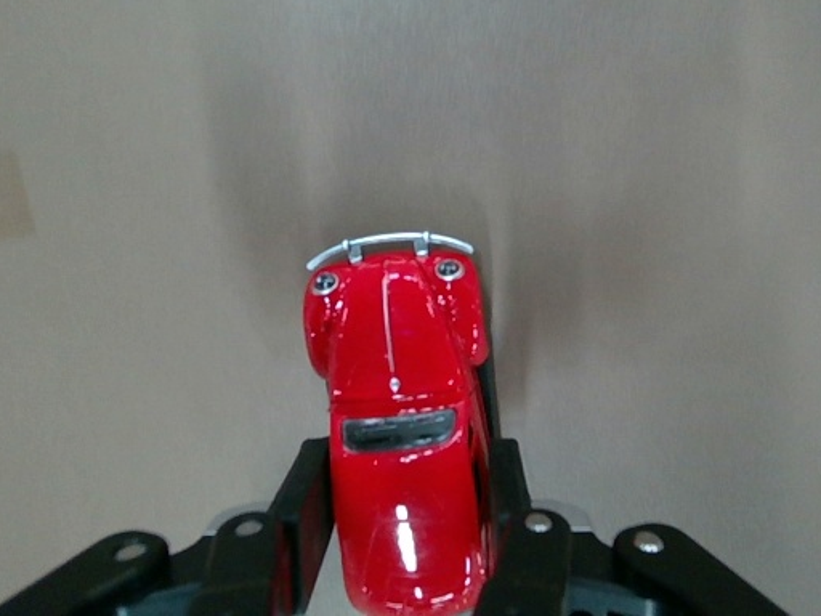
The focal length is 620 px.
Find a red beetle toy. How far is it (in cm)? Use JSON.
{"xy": [393, 320], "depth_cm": 14.3}
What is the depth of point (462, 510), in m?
0.140
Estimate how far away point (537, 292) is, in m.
0.169
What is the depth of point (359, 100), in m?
0.162
